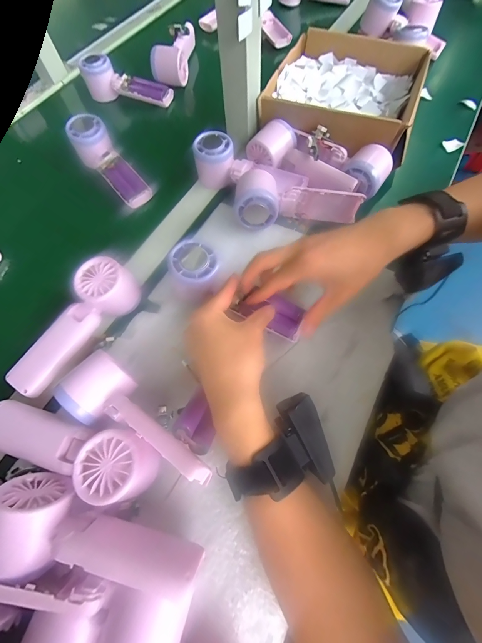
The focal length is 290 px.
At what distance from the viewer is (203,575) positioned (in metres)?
0.237

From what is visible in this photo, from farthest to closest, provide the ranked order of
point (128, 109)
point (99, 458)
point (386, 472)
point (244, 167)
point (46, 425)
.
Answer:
point (128, 109)
point (244, 167)
point (386, 472)
point (46, 425)
point (99, 458)

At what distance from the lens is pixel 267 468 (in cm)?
20.3

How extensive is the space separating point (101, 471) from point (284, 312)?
22.3cm

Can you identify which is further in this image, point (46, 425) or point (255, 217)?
point (255, 217)

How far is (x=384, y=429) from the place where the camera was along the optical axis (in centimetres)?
37.2

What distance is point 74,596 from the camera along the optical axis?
0.635ft

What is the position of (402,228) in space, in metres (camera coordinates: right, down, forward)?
(0.149, -0.086, 0.263)

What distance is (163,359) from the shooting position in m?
0.322

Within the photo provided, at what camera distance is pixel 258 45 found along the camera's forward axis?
0.359m

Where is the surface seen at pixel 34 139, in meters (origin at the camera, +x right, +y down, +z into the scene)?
(-0.413, -0.364, 0.571)

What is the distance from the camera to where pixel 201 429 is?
0.805 ft

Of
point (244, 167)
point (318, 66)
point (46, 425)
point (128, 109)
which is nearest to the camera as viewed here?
point (46, 425)

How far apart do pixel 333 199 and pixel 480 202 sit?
150 millimetres

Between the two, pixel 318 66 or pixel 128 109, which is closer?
pixel 318 66

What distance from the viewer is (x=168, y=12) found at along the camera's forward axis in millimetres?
703

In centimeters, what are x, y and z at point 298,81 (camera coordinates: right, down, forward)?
(9.0, -37.9, 45.1)

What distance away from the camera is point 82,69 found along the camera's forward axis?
0.499 m

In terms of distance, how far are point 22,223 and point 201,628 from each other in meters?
0.653

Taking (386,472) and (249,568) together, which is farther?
(386,472)

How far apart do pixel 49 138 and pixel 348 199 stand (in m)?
0.627

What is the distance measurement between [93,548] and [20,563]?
0.060m

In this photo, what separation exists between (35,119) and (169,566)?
0.767 meters
